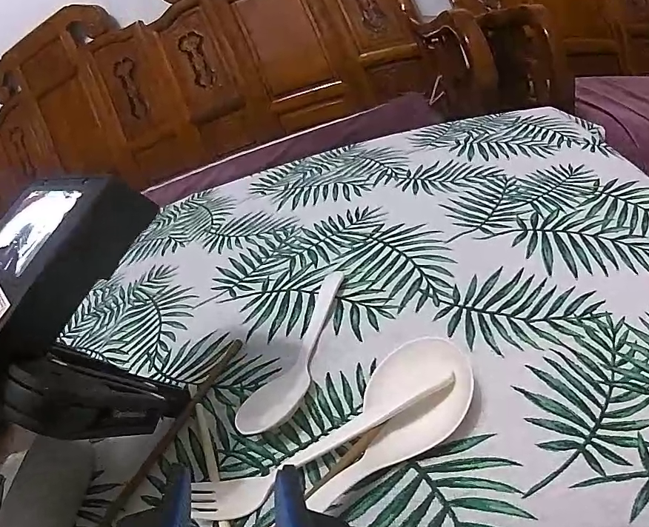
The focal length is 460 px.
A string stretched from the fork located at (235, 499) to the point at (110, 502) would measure 8.5 cm.
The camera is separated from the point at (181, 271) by 44.4 cm.
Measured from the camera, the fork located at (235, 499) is 20.0 cm away.
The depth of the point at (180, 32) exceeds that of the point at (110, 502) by 93.7 cm.
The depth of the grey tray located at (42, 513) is 18.7 cm.
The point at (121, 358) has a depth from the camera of 34.5 cm.
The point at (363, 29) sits 110.2 cm from the camera.
